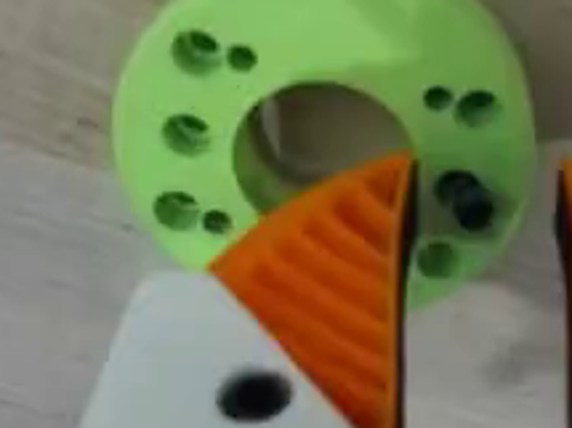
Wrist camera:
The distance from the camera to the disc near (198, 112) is 0.20 meters.
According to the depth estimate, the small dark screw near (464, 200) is 0.22 meters from the camera.
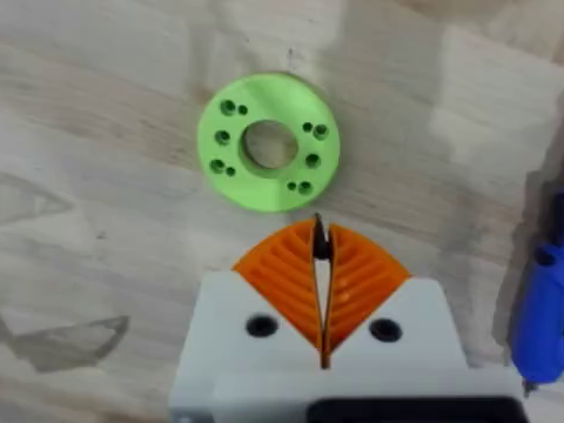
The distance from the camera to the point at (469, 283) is 0.33 meters.
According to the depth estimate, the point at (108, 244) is 0.33 meters from the camera.
